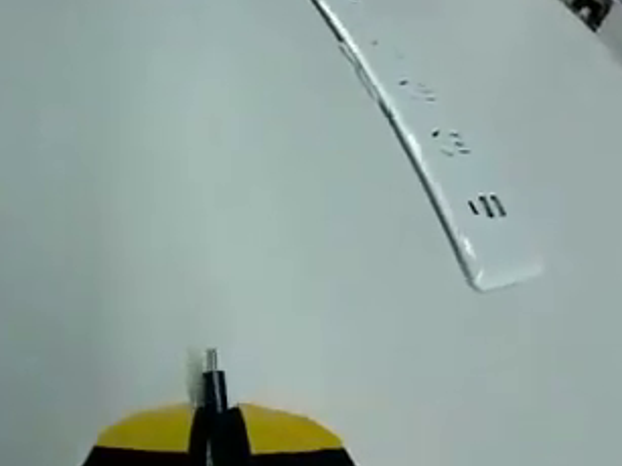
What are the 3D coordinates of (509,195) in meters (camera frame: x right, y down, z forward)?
(0.120, -0.021, 0.235)

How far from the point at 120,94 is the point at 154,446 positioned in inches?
6.66

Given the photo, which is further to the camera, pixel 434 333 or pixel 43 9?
pixel 43 9

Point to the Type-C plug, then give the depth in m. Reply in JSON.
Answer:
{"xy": [209, 379], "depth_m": 0.128}

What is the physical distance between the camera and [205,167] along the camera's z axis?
7.06 inches

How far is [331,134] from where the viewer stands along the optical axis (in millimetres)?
214

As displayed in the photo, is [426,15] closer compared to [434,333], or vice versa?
[434,333]

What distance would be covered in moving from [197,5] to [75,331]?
0.744 ft

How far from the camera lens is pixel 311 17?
0.913 feet

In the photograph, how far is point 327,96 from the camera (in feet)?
0.76

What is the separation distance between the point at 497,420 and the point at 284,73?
0.21 m

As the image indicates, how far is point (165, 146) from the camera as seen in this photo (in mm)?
179

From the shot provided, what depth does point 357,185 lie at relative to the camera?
0.657 feet

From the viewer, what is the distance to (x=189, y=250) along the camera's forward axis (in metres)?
0.16

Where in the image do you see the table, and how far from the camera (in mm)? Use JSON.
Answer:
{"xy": [55, 175], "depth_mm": 154}

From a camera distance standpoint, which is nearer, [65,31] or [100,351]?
[100,351]

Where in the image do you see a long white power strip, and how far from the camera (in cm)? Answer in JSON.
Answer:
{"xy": [418, 126], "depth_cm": 24.0}

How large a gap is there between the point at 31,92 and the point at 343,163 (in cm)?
16.2

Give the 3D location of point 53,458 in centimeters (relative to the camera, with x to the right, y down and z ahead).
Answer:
(-7.6, 7.3, 10.2)

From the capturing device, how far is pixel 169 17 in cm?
23.5
